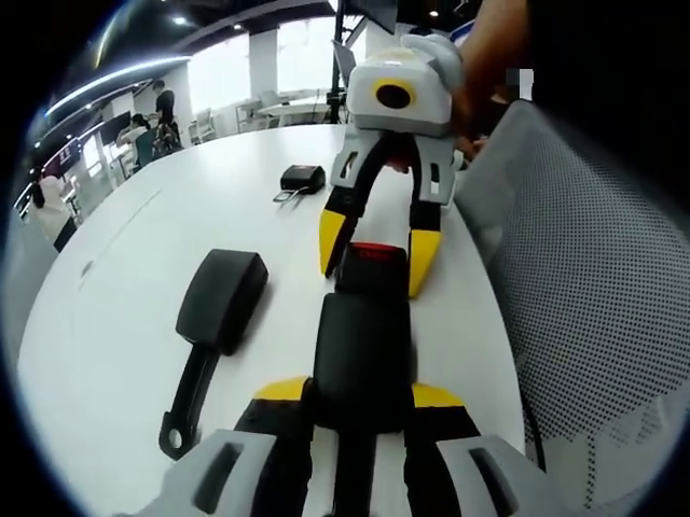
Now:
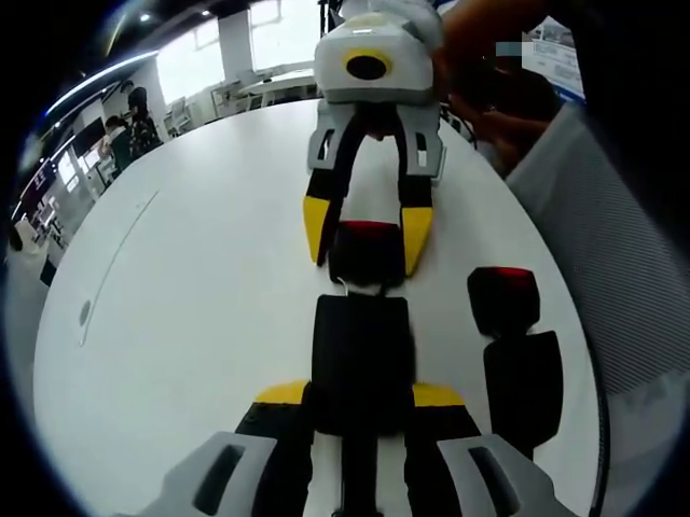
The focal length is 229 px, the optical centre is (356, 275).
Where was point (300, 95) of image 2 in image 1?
[316, 120]
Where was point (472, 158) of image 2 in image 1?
hidden
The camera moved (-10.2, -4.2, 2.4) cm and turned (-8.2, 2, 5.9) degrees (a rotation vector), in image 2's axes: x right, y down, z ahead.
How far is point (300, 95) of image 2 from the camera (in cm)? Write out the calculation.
Match in image 1: (316, 120)
Lens distortion: too large to triangulate
Depth ≈ 184.5 cm
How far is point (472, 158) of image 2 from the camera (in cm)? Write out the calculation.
Match in image 1: hidden, so can't triangulate
Depth ≈ 28.6 cm
